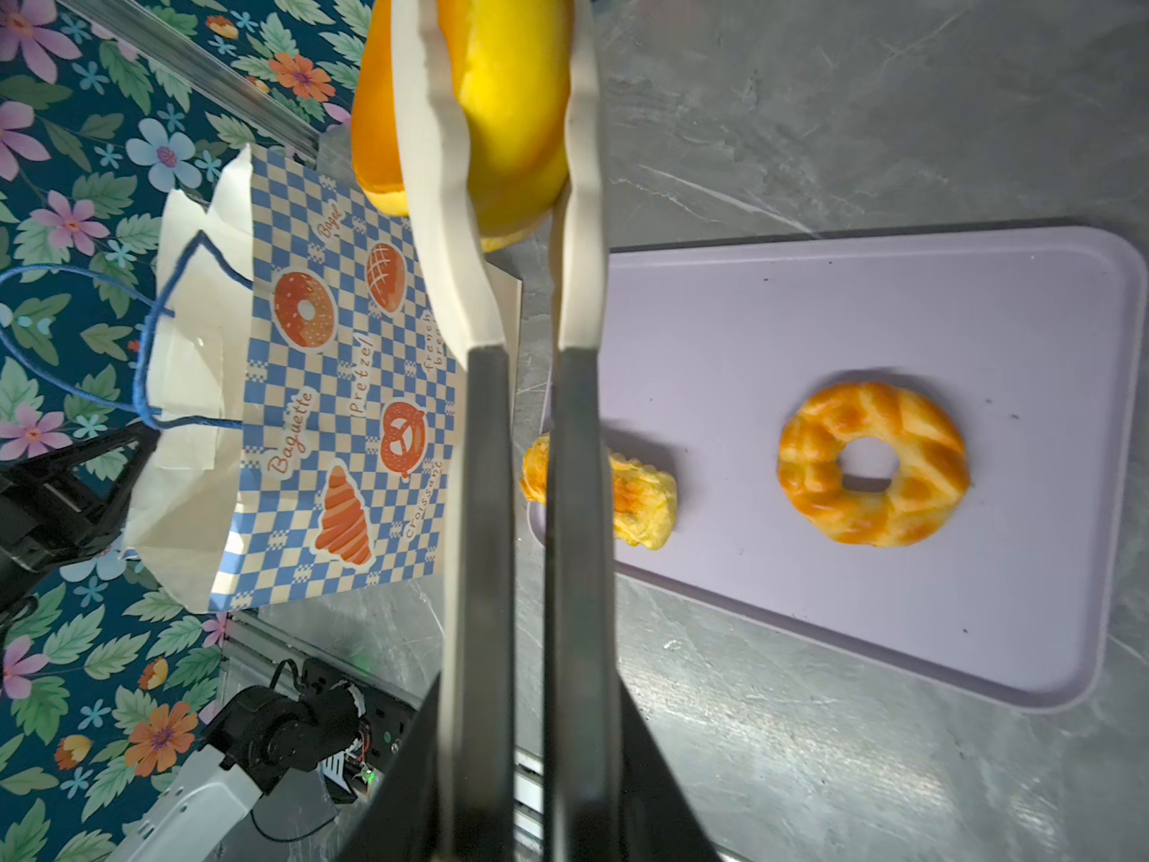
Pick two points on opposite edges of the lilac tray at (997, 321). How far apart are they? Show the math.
Physical size ≈ 27.4 cm
Opposite edges: (834, 646), (883, 237)
Size in pixels = sqrt((883 - 834)^2 + (646 - 237)^2) = 412 px
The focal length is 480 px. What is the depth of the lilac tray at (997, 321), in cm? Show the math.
Depth = focal length * physical size / size in pixels = 480 * 27.4 / 412 = 31.9 cm
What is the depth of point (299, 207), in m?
0.323
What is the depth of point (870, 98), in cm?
36.6
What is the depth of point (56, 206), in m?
0.589
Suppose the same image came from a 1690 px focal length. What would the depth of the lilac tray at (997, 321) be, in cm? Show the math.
Depth = focal length * physical size / size in pixels = 1690 * 27.4 / 412 = 112.4 cm
